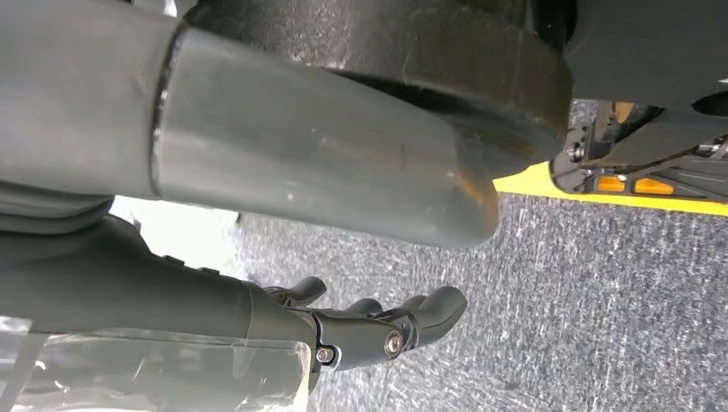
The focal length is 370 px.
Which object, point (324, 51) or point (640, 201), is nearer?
point (324, 51)

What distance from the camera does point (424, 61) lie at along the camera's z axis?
0.063 m

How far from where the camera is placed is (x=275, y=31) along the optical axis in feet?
0.213

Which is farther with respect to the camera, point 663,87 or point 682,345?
point 682,345

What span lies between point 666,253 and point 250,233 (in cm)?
133.0

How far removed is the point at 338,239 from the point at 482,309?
46.5 centimetres

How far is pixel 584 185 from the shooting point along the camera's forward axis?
52.2cm

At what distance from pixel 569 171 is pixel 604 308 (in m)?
0.199

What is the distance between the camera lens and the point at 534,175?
1.961 feet

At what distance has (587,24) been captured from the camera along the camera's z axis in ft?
0.322

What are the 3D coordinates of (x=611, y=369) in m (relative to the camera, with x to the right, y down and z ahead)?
(0.340, 0.217, 0.500)

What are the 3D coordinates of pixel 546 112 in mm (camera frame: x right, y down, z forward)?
(38, -20, 76)

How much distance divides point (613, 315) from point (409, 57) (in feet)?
1.898

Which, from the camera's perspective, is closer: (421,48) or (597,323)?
(421,48)

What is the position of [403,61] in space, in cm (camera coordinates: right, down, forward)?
(0.7, -2.5, 6.3)

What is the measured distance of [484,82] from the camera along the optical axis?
0.067 metres

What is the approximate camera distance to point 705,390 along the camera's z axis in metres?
0.427

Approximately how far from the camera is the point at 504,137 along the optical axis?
83 mm

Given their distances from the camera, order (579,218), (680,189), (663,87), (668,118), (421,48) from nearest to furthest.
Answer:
(421,48) → (663,87) → (668,118) → (680,189) → (579,218)

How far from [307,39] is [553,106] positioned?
52mm

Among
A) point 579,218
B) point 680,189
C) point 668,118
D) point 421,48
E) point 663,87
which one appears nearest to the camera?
point 421,48

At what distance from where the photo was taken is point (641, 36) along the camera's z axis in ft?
0.341

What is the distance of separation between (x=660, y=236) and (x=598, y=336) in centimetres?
15.8
